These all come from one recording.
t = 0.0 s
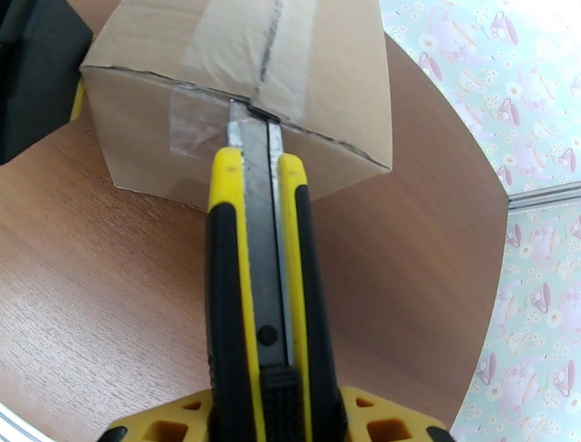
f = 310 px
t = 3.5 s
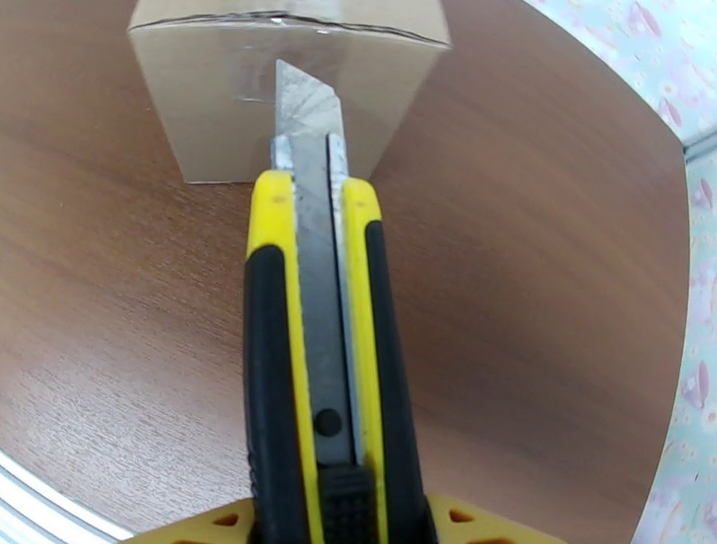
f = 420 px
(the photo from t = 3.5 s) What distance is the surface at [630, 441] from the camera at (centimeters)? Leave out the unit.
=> 33.6
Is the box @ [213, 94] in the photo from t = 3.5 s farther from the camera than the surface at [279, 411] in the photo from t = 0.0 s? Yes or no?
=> Yes.
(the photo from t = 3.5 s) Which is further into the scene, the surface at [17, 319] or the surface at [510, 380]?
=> surface at [510, 380]
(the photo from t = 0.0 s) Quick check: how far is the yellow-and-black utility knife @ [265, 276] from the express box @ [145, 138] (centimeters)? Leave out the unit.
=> 9.7
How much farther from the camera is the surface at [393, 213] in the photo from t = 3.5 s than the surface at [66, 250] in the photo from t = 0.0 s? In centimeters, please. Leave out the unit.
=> 11.5
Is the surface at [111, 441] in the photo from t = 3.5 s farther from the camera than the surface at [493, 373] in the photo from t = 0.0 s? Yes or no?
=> No.
